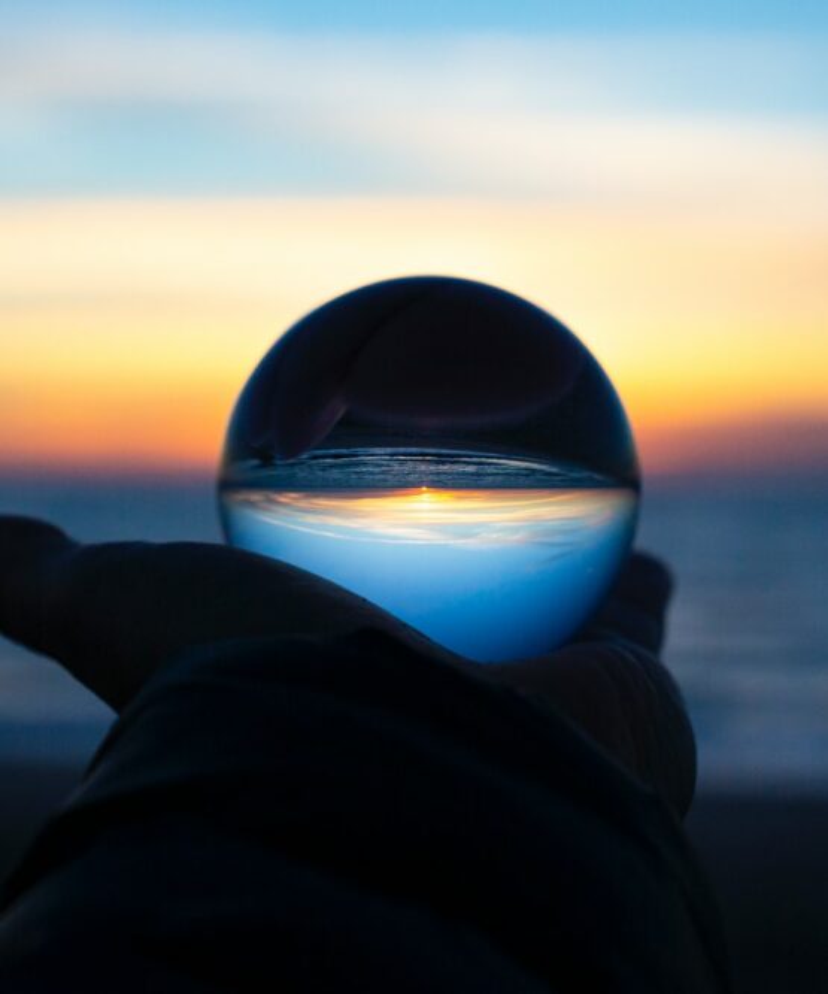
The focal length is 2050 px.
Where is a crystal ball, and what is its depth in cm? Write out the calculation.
Pixel: (437, 464)
Edges: (249, 381), (628, 548)
Span in pixels = √((628 − 249)² + (548 − 381)²) = 414 px
True span ≈ 7.8 cm
Depth = focal length × true span / span in pixels = 2050 × 7.8 / 414 = 38.6 cm
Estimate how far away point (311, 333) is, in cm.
40.0
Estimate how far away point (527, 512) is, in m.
0.380
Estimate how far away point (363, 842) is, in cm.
21.3
